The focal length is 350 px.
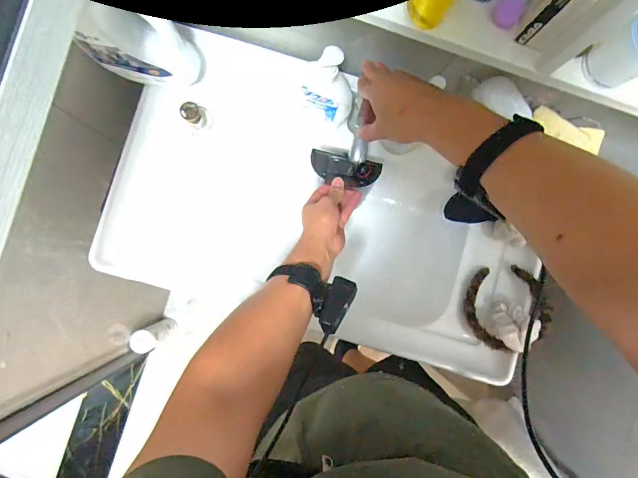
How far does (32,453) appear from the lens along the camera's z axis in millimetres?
1356

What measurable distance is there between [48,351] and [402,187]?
0.846 meters

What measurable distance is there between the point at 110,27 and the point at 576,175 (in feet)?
2.060

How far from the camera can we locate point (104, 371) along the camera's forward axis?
1023 millimetres

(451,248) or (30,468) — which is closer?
(451,248)

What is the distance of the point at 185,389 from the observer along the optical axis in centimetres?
30.0

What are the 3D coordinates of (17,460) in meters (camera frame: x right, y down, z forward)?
(-1.136, 0.837, 1.308)

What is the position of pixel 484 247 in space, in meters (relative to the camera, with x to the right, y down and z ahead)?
(0.327, 0.017, 0.686)

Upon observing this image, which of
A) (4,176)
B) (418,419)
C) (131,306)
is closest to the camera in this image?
(4,176)

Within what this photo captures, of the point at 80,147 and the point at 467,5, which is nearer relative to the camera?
the point at 467,5

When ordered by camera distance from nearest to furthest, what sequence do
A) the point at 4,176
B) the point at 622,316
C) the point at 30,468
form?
the point at 622,316 → the point at 4,176 → the point at 30,468

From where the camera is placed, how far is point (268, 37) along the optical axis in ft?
2.118

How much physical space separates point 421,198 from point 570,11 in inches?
17.66

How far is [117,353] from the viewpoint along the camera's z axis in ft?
3.470

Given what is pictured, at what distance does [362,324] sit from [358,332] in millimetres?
18

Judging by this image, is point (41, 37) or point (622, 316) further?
point (41, 37)

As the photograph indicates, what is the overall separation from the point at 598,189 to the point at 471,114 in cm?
13.7

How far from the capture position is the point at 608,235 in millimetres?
239

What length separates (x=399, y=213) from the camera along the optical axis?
2.471 ft

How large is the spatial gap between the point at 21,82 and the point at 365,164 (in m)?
0.451

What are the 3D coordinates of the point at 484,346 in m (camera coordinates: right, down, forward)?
(0.311, 0.203, 0.655)

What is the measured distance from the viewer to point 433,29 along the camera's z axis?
1.122ft

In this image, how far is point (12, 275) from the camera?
0.610 meters
